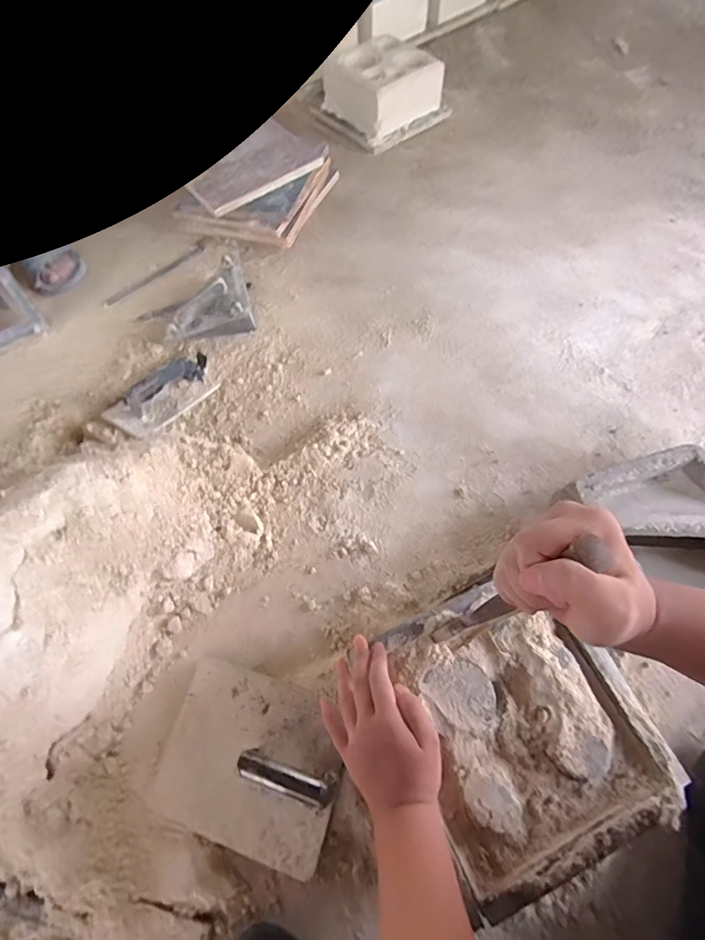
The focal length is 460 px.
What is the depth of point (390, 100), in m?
0.974
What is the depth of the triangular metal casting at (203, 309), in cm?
83.7
